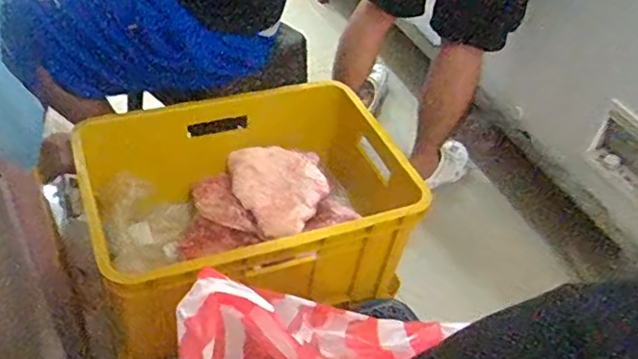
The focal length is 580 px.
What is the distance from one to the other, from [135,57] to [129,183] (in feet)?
0.78

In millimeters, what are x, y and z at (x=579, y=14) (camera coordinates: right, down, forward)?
(494, -313, 1141)

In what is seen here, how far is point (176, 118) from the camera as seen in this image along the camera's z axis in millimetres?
1104

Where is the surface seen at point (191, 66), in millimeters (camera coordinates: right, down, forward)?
(-241, -212, 1072)

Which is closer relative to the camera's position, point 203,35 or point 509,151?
point 203,35

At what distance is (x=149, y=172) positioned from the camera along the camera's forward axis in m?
1.11

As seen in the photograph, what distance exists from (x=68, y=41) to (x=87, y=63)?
0.171ft

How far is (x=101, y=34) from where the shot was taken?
1023 millimetres

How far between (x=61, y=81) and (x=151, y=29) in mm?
236

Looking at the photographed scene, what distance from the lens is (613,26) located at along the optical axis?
1181 mm

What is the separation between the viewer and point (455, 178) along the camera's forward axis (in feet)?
5.40

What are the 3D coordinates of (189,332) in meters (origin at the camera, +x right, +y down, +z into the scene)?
(-0.118, 0.139, 0.513)

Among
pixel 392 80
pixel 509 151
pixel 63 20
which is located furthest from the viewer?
pixel 392 80

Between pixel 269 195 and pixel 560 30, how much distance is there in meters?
0.68

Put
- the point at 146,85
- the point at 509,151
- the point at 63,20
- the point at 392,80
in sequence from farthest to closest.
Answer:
1. the point at 392,80
2. the point at 509,151
3. the point at 146,85
4. the point at 63,20

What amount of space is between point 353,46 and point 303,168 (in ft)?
3.12

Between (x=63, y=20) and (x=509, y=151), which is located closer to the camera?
(x=63, y=20)

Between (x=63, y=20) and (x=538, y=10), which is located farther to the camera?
(x=538, y=10)

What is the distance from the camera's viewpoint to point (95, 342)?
2.916 ft

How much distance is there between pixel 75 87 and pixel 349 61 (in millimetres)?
1049

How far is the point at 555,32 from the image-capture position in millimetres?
1208

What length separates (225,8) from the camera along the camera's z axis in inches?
40.02

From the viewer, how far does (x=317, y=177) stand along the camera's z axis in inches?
42.07
